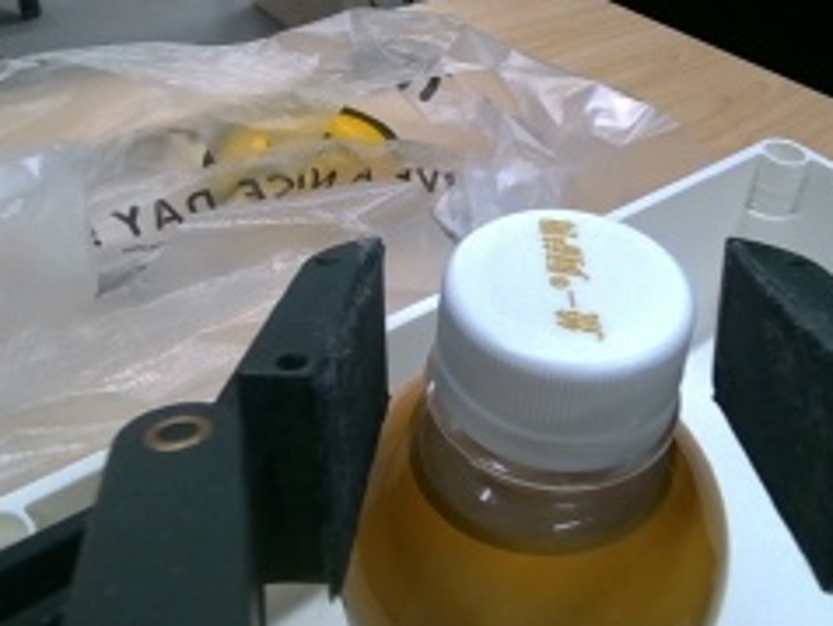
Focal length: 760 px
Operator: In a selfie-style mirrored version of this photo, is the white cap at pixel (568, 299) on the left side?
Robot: Yes
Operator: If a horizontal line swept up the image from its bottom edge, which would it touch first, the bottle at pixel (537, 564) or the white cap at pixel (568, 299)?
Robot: The bottle
